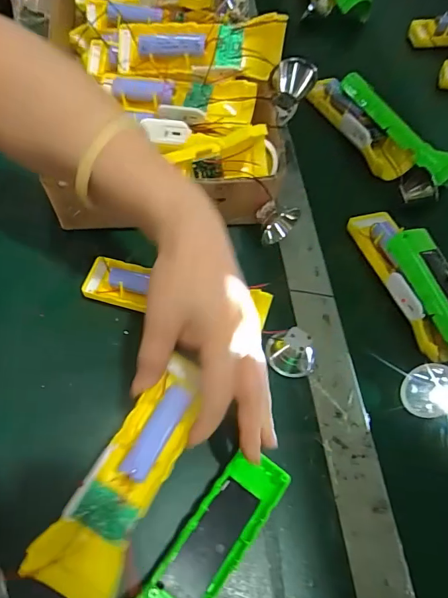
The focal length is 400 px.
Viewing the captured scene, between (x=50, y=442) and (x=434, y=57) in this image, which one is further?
(x=434, y=57)

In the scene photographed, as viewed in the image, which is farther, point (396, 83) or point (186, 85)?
point (396, 83)

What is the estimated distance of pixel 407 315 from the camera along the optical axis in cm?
39.5

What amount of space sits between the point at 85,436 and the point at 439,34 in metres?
0.708

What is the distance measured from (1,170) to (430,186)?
17.24 inches

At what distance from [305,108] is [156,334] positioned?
42.8 cm

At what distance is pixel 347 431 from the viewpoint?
334mm

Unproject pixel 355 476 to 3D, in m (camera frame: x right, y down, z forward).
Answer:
(0.100, 0.143, 0.314)

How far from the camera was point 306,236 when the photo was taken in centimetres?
44.3

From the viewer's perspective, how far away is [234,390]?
24.5cm

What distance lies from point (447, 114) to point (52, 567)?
0.741 meters

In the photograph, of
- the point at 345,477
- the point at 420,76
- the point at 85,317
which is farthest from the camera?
the point at 420,76

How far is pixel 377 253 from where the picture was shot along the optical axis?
0.431 m

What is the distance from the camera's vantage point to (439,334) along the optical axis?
1.254 ft

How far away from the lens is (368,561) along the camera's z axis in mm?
281

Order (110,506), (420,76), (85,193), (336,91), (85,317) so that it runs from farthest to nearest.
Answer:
(420,76) > (336,91) > (85,317) > (85,193) > (110,506)

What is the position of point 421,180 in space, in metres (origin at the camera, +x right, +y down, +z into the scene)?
(0.192, -0.110, 0.483)

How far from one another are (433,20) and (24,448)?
0.754m

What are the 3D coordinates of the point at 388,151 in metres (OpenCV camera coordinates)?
(0.171, -0.149, 0.518)

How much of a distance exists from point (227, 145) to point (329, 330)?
184 millimetres

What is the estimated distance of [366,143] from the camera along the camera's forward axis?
0.512m

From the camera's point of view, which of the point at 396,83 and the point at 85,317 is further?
the point at 396,83

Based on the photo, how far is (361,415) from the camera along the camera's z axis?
34.6 cm
